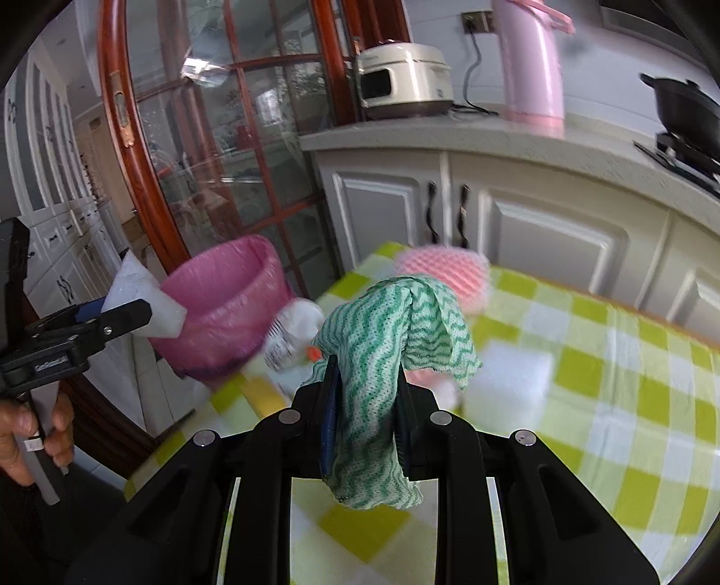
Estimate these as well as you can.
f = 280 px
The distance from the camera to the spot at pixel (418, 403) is 0.088 m.
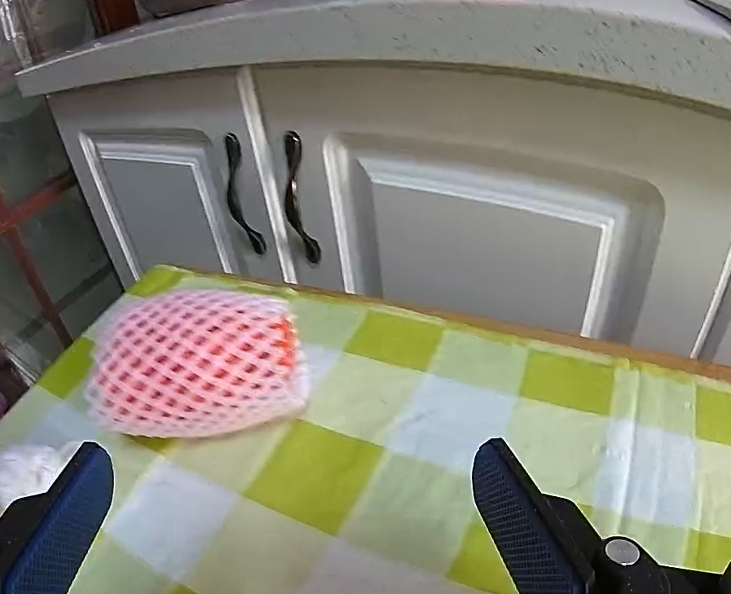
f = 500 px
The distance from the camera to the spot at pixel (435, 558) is 0.207 m.
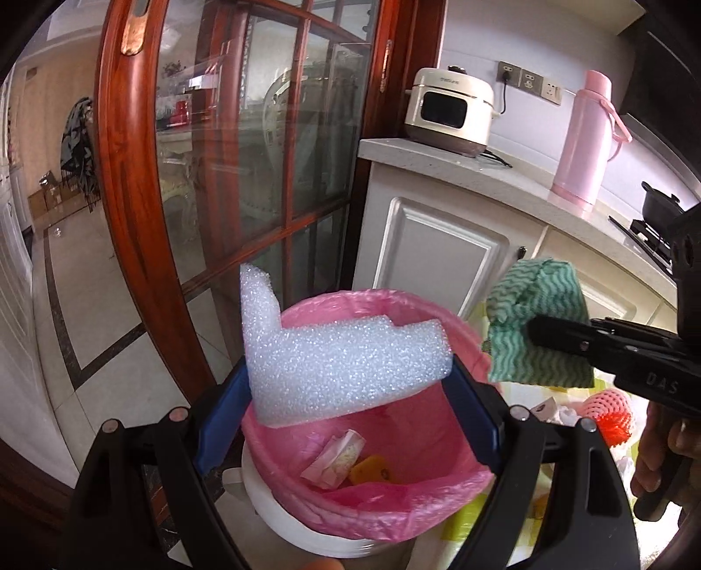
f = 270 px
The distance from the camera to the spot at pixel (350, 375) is 0.097 m.
